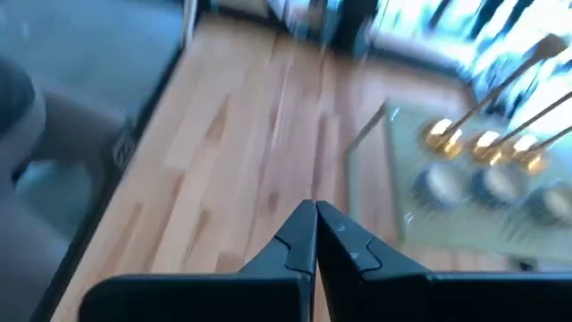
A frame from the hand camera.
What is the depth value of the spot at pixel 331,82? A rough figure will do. Roughly 26in.
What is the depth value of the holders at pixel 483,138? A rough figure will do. Roughly 18in.
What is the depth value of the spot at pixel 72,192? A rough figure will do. Roughly 18in.
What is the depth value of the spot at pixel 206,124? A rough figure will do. Roughly 21in.
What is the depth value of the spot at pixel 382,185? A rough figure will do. Roughly 22in.
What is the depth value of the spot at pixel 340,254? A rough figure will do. Roughly 3in.
